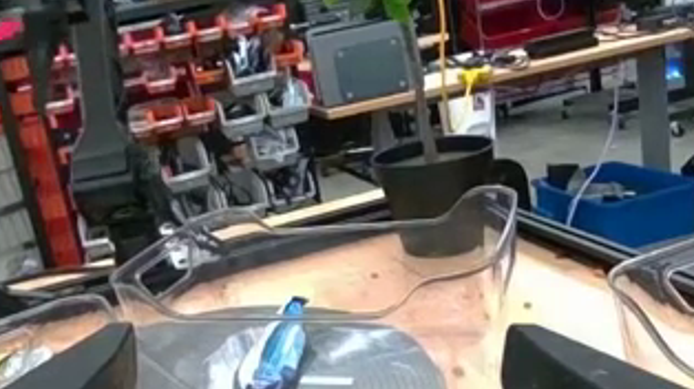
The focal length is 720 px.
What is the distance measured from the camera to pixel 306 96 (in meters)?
2.478

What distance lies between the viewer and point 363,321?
575 mm

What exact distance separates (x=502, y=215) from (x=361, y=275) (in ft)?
0.499

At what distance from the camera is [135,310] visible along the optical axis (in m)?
0.685

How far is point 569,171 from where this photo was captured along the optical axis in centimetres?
334.9

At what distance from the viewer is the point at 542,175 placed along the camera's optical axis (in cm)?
348.6

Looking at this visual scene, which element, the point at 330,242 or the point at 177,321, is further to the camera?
the point at 330,242

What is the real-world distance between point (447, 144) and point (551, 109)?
4.477m

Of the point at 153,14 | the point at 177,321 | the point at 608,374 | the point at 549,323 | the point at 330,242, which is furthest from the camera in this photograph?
the point at 153,14

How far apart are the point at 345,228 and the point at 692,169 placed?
8.448 ft

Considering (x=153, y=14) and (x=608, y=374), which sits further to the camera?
(x=153, y=14)

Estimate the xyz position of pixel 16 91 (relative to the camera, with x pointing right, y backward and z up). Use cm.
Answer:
(-123.5, -254.6, 38.6)

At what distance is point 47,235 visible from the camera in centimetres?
265.7

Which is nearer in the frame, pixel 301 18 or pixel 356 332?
pixel 356 332

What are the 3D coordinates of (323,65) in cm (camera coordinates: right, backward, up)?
(-8.8, -246.1, 43.6)

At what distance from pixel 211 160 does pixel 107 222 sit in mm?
1782

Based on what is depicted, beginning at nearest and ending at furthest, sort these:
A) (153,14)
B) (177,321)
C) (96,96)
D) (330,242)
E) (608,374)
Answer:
(608,374) < (177,321) < (96,96) < (330,242) < (153,14)

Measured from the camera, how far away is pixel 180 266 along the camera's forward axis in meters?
0.764

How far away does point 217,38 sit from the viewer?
234.7 centimetres

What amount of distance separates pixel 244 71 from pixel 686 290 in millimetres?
1963

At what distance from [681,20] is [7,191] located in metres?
2.853

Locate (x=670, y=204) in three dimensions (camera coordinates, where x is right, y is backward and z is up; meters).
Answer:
(1.225, -2.917, -0.044)

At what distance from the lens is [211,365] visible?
0.544 m
